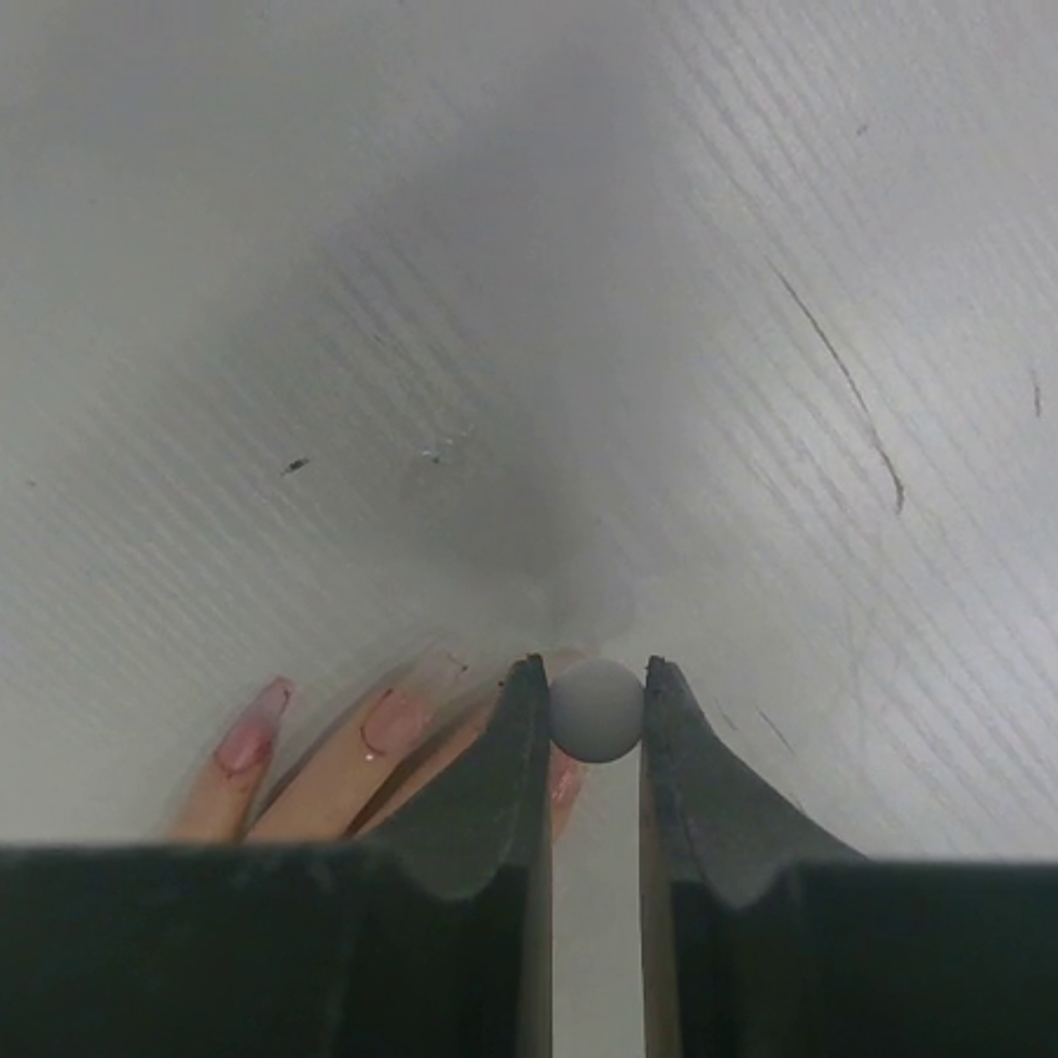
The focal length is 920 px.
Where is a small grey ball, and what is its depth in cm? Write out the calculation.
Location: (595, 696)
Edge pixels: (596, 658), (596, 761)
Apparent size = 761 - 658 = 103 px
True size ≈ 1.5 cm
Distance = focal length · true size / apparent size = 920 · 1.5 / 103 = 13.4 cm
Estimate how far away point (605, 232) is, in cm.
14.4
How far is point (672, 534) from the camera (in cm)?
16.6
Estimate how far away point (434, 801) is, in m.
0.09
